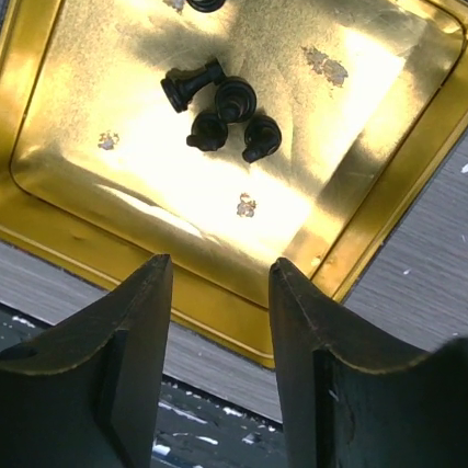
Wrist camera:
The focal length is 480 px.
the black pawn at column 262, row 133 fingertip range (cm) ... 9.0
